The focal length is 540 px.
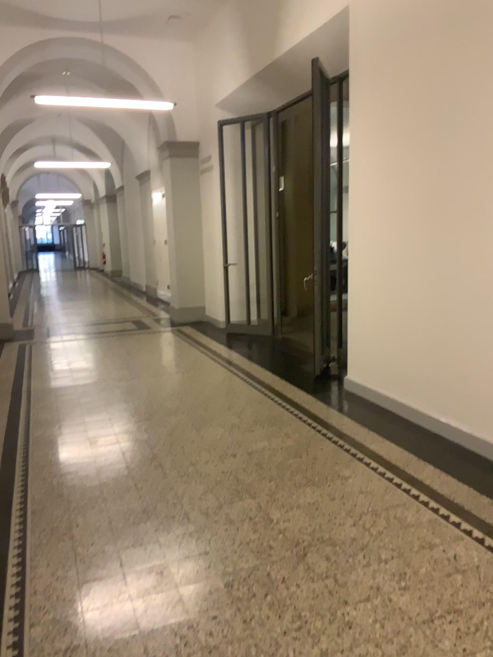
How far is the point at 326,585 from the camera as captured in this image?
235 cm

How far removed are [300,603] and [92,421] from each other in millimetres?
2646

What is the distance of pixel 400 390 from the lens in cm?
445

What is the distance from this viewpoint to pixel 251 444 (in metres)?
3.90

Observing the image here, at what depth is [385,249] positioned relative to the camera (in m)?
4.51

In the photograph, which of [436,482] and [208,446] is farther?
[208,446]

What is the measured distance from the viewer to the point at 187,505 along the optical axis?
3.05m

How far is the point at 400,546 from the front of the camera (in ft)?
8.58

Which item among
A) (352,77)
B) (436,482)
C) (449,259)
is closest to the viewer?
(436,482)

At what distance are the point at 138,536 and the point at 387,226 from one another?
3.03 m

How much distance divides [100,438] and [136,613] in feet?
6.49

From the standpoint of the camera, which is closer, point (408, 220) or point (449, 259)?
point (449, 259)

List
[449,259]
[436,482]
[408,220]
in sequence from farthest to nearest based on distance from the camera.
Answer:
[408,220] → [449,259] → [436,482]

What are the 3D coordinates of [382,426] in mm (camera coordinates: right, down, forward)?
(1056, 807, 4195)

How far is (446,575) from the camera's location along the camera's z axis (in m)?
2.40

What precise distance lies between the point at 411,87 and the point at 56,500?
369 centimetres

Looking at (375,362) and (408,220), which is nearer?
(408,220)

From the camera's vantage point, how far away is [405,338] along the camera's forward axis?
4.32 metres

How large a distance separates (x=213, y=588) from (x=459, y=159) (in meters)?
2.98

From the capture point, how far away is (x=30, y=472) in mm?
3545

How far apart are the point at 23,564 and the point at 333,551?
4.80 feet

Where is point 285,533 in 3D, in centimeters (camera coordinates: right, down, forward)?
(20, 107, 275)

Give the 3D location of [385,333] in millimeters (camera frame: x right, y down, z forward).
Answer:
(1182, 105, 4609)
